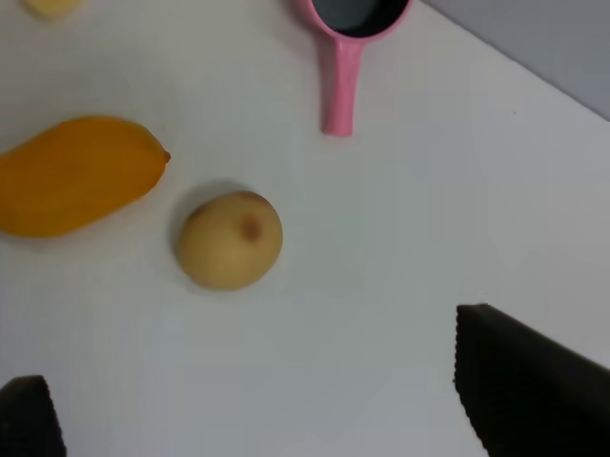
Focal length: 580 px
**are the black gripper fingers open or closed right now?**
open, spread apart

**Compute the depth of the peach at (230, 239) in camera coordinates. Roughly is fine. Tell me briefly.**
Estimated at 34cm.

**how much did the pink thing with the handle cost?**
can't tell its price from a photo.

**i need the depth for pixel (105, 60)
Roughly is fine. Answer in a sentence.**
Its depth is about 40cm.

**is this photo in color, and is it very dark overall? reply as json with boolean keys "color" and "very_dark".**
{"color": true, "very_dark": false}

